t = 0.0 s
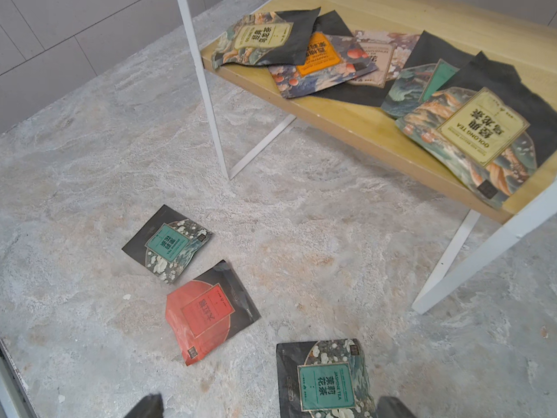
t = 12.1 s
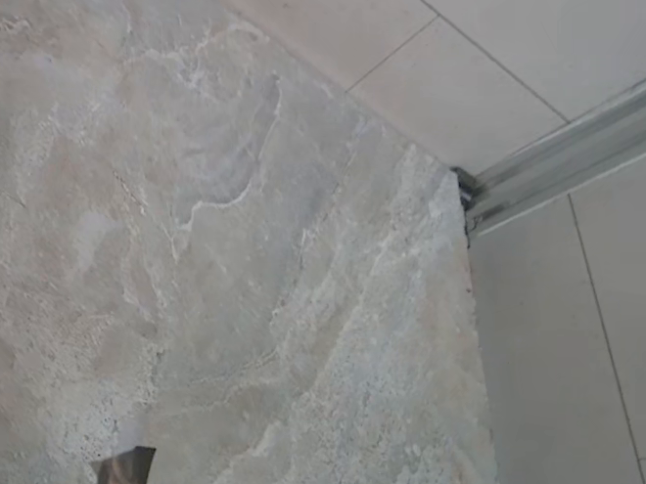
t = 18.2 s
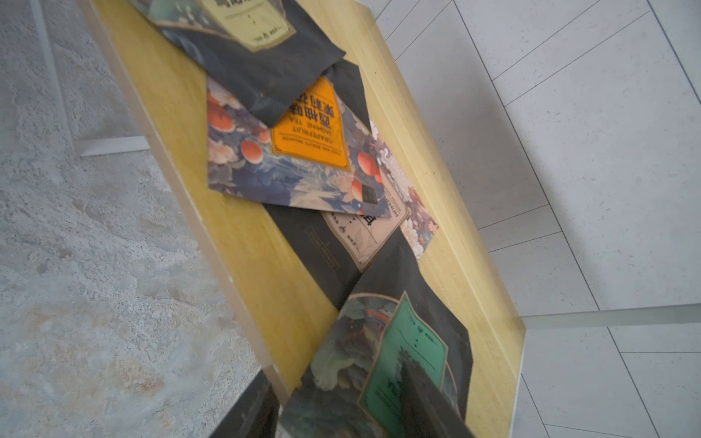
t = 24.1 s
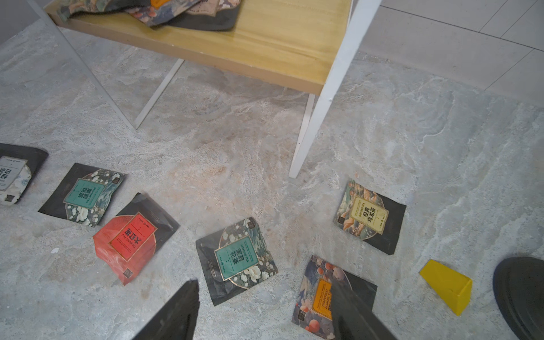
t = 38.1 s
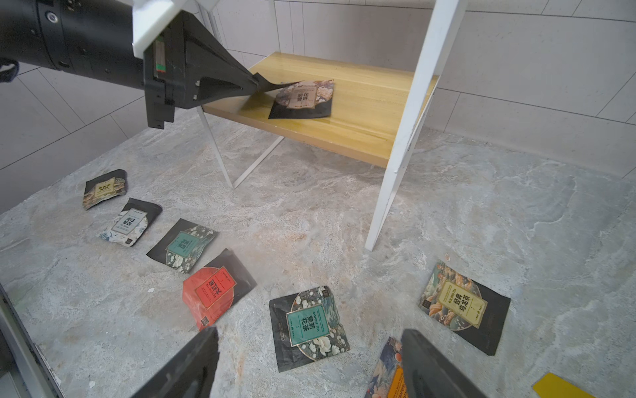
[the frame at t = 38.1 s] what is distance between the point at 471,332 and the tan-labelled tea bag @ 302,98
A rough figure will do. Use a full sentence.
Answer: The real-world distance between the point at 471,332 and the tan-labelled tea bag @ 302,98 is approximately 35 centimetres.
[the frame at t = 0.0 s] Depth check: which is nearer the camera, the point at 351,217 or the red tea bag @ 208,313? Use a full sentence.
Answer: Comparing the point at 351,217 and the red tea bag @ 208,313, the smaller distance from the camera belongs to the red tea bag @ 208,313.
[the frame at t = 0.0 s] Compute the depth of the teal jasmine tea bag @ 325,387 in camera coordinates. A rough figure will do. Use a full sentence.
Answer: The teal jasmine tea bag @ 325,387 is at a depth of 27 centimetres.
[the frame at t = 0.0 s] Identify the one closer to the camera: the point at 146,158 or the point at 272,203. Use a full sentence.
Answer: The nearer to the camera, of the point at 146,158 and the point at 272,203, is the point at 272,203.
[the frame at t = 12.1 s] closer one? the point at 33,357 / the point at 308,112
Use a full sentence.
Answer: Between the point at 33,357 and the point at 308,112, the lens is nearest to the point at 33,357.
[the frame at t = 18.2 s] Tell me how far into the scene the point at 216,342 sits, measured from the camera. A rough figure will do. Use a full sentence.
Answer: The depth of the point at 216,342 is 21 centimetres.
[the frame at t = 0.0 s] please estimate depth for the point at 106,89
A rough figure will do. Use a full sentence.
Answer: The point at 106,89 lies at roughly 57 centimetres from the camera.
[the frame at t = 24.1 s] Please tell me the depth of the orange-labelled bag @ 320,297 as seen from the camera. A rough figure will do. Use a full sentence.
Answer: The estimated depth of the orange-labelled bag @ 320,297 from the camera is 24 centimetres.
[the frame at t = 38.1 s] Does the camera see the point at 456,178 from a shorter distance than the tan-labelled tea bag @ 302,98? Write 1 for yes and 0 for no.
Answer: 0
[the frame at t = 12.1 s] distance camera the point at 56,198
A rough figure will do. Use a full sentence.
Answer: The distance from the camera to the point at 56,198 is 30 centimetres.
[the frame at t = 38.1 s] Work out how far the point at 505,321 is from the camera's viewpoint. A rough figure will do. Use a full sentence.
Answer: The estimated depth of the point at 505,321 from the camera is 28 centimetres.
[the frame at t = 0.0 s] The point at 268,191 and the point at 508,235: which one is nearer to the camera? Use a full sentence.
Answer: When the point at 268,191 and the point at 508,235 are compared by distance to the camera, the closer is the point at 508,235.
